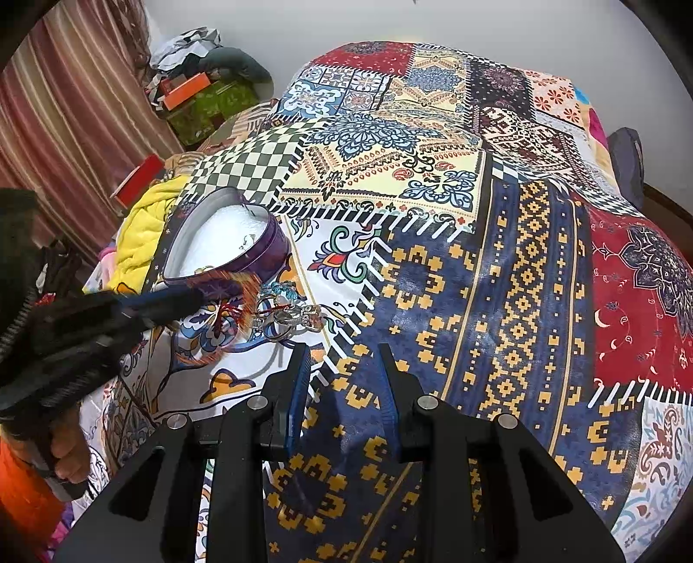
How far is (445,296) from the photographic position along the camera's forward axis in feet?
0.511

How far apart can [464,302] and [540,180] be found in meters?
0.121

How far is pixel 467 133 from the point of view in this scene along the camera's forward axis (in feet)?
0.900

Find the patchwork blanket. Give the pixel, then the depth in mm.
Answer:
(511, 303), 140 mm

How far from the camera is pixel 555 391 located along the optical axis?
9.9cm

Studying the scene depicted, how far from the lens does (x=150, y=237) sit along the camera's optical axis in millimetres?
409

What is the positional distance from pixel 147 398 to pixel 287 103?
1.784 ft

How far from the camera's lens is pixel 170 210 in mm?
426

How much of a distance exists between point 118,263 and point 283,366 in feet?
1.684

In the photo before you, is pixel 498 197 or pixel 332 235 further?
pixel 332 235

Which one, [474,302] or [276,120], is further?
[276,120]

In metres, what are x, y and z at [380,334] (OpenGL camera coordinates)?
(0.025, -0.028, -0.157)

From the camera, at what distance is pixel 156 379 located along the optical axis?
0.155 metres

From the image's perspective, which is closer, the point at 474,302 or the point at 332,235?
the point at 474,302

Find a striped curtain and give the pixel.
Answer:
(65, 108)

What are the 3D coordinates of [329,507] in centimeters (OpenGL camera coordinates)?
(-0.4, -10.1, -9.1)

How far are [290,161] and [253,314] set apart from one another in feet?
0.515

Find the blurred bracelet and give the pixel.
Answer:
(251, 290)

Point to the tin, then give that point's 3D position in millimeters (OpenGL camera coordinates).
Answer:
[269,251], at (-48, 24, -180)

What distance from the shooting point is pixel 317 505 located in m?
0.092

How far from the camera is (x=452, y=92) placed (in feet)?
1.274
